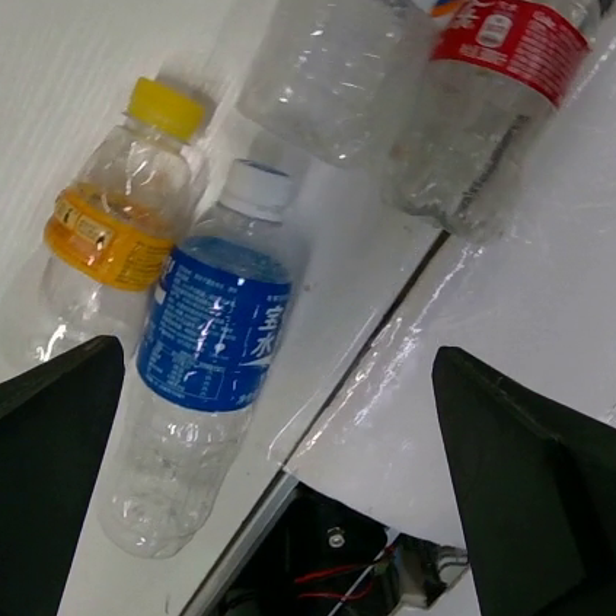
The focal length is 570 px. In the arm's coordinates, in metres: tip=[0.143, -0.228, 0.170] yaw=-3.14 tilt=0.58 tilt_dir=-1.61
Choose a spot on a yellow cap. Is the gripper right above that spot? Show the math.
Yellow cap: at (158, 104)
Where the gripper would land: (280, 230)
Offset right in the image ≈ -0.052 m
Offset up in the image ≈ 0.063 m
Image right, in the arm's axes = (cos(yaw), sin(yaw)) = (cos(-3.14), sin(-3.14)) = (-1.000, -0.002)
Image up, in the arm's axes = (-sin(yaw), cos(yaw)) = (0.002, -1.000)
Move = offset right * image right + offset up * image up = -0.052 * (-1.000, -0.002) + 0.063 * (0.002, -1.000) = (0.052, -0.063) m
New position = tip + move = (0.143, -0.228) + (0.052, -0.063) = (0.195, -0.291) m
Distance to move = sqrt(0.052^2 + (-0.063)^2) = 0.082 m
Lined up (within 0.02 m)? 0.082 >= 0.02, so no
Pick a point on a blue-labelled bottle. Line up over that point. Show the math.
Blue-labelled bottle: at (229, 283)
Where the gripper would land: (280, 230)
Offset right in the image ≈ -0.021 m
Offset up in the image ≈ -0.012 m
Image right, in the arm's axes = (cos(yaw), sin(yaw)) = (cos(-3.14), sin(-3.14)) = (-1.000, -0.002)
Image up, in the arm's axes = (-sin(yaw), cos(yaw)) = (0.002, -1.000)
Move = offset right * image right + offset up * image up = -0.021 * (-1.000, -0.002) + (-0.012) * (0.002, -1.000) = (0.021, 0.012) m
New position = tip + move = (0.143, -0.228) + (0.021, 0.012) = (0.164, -0.216) m
Distance to move = sqrt(0.021^2 + 0.012^2) = 0.024 m
Lined up before moving (within 0.02 m)? 0.024 >= 0.02, so no
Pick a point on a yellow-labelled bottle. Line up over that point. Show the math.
Yellow-labelled bottle: at (118, 220)
Where the gripper would land: (280, 230)
Offset right in the image ≈ -0.069 m
Offset up in the image ≈ 0.015 m
Image right, in the arm's axes = (cos(yaw), sin(yaw)) = (cos(-3.14), sin(-3.14)) = (-1.000, -0.002)
Image up, in the arm's axes = (-sin(yaw), cos(yaw)) = (0.002, -1.000)
Move = offset right * image right + offset up * image up = -0.069 * (-1.000, -0.002) + 0.015 * (0.002, -1.000) = (0.069, -0.015) m
New position = tip + move = (0.143, -0.228) + (0.069, -0.015) = (0.212, -0.243) m
Distance to move = sqrt(0.069^2 + (-0.015)^2) = 0.071 m
Lined up before moving (within 0.02 m)? 0.071 >= 0.02, so no
